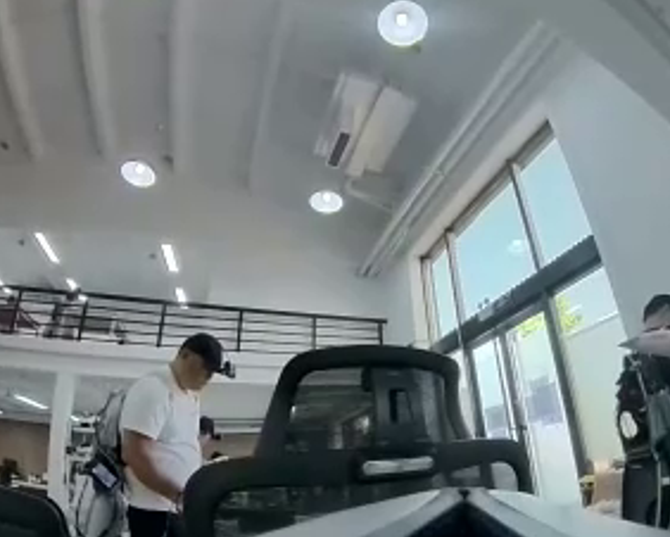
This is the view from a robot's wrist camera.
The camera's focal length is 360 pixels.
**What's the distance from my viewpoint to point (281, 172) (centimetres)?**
approx. 591 cm

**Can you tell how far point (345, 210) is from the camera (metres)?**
approx. 6.35 m

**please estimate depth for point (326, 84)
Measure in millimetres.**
approx. 4672 mm

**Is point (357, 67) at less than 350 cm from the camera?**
no

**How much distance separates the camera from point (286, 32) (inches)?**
approx. 165 in

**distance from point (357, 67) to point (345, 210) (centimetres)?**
approx. 248 cm

